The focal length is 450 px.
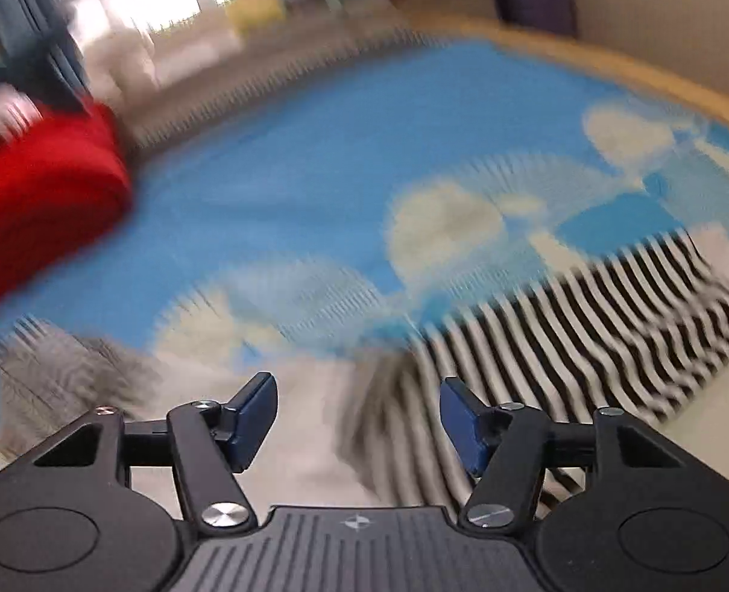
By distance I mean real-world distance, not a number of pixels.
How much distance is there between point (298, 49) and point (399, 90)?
1.541 feet

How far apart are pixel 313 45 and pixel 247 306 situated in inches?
37.18

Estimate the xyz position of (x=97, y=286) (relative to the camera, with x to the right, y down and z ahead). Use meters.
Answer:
(-0.398, -0.011, 0.588)

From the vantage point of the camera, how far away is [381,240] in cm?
48.4

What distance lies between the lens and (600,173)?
468mm

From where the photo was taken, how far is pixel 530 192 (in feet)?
1.56

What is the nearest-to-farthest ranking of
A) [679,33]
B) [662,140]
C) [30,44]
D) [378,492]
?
[378,492] → [662,140] → [30,44] → [679,33]

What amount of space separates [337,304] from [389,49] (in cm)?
90.7

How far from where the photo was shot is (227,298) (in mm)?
482

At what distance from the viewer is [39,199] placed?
1.935 feet

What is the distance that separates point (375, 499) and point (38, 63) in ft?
3.05

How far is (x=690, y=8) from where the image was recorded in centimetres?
61.7

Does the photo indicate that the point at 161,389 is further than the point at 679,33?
No

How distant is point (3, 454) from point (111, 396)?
0.646 feet

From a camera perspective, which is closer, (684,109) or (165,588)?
(165,588)

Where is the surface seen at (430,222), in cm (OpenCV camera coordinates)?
(7.2, -8.1, 48.5)

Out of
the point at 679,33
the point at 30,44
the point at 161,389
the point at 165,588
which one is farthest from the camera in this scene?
the point at 679,33

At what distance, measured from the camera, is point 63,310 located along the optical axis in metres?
0.57

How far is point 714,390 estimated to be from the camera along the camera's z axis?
0.822 ft

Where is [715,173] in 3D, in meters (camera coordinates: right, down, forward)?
(0.429, -0.145, 0.409)

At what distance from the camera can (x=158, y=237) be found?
637mm

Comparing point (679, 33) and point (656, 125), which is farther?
point (679, 33)

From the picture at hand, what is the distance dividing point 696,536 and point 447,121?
2.243 ft
